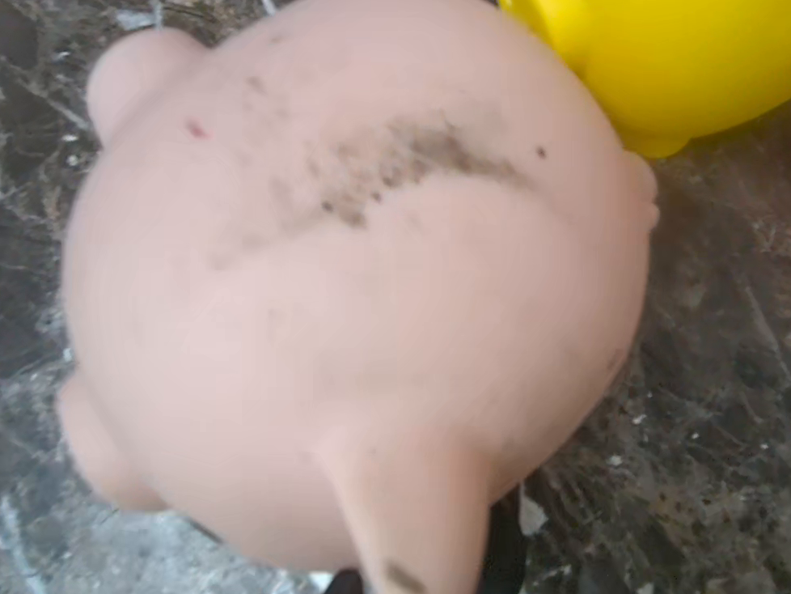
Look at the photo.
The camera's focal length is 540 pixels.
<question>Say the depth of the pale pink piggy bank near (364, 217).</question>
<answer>About 83mm</answer>
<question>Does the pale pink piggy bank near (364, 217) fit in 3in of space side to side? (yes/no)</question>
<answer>No</answer>
